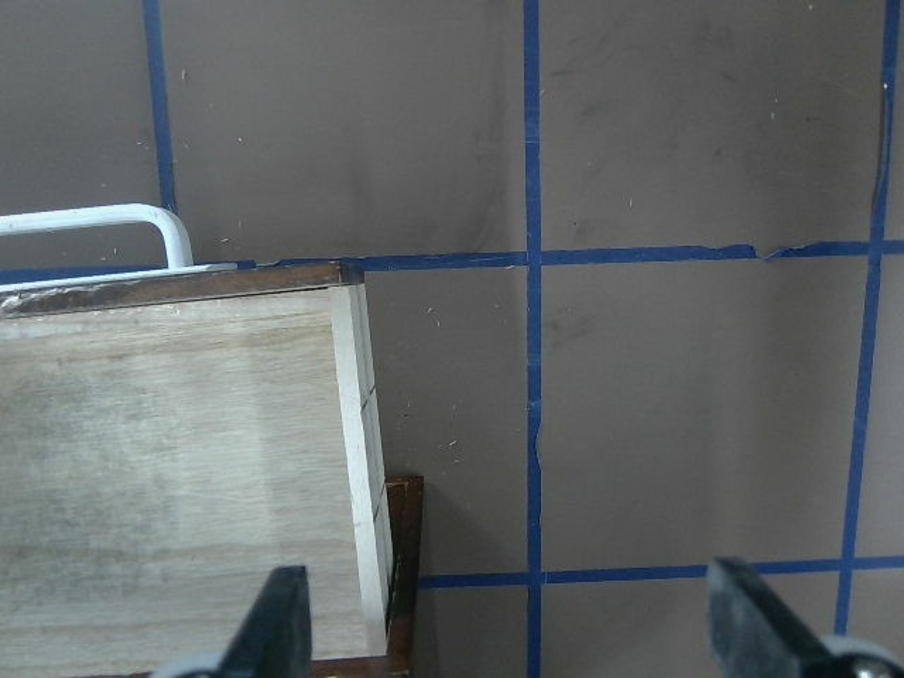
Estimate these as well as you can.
Operator: What move in the gripper's own frame would carry the fingertips to the handle? Measure in centimetres.
Robot: left 16.8, up 10.0, forward 14.1
